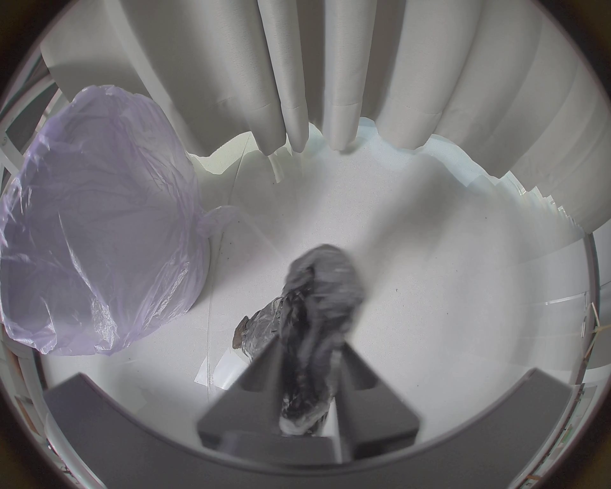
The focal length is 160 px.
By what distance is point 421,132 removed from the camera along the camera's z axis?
203 millimetres

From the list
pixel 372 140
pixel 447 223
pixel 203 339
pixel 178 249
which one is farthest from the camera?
pixel 372 140

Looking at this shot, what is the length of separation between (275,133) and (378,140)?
0.22 meters

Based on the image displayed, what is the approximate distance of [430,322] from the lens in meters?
0.18

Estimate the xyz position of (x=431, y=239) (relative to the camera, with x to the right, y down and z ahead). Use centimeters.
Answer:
(20.0, -1.0, 22.0)

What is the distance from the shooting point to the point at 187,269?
136 mm

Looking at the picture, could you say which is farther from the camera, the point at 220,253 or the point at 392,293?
the point at 220,253

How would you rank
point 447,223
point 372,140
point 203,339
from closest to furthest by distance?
point 203,339 < point 447,223 < point 372,140

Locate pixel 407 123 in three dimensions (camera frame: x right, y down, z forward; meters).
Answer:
(0.164, -0.196, 0.198)

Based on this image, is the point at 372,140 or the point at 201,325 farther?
the point at 372,140

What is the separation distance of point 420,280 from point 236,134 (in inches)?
16.08

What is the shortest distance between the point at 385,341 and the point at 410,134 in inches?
12.55

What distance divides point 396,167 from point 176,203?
1.117 ft

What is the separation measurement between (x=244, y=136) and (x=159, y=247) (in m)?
0.36

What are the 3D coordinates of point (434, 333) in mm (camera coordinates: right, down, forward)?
(180, 122, 173)

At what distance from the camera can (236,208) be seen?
0.882ft

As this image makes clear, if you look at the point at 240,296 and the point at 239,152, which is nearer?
the point at 240,296

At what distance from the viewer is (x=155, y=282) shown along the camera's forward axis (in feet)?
0.31

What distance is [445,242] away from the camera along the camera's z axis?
215mm

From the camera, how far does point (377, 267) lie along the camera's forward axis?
0.702ft

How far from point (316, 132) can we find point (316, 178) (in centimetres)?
13.5

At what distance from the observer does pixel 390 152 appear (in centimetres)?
28.4

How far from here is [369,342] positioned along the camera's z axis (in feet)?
0.59
